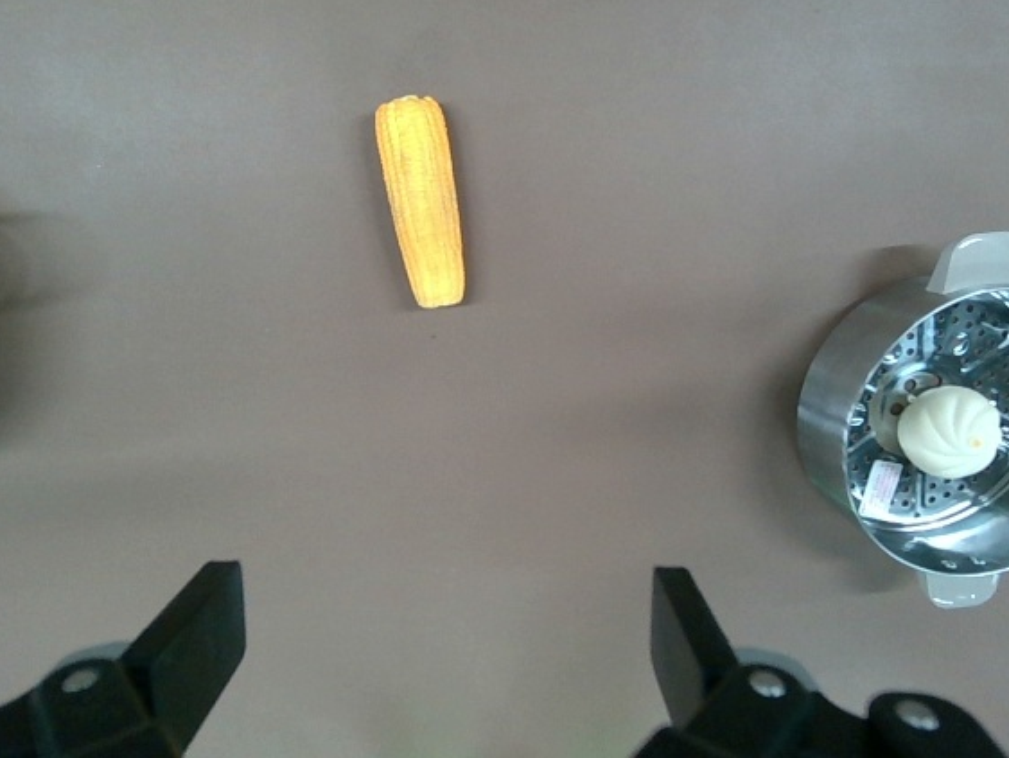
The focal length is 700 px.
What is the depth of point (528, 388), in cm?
58.5
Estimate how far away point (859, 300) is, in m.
0.59
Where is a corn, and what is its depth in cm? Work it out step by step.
Position in the image: (410, 121)
Edges: (404, 97), (445, 305)
Size in the image = √((445 - 404)² + (305 - 97)²) = 212 px
Actual size ≈ 15.3 cm
Depth = focal length · actual size / size in the image = 700 · 15.3 / 212 = 50.5 cm
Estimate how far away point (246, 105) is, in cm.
51.9
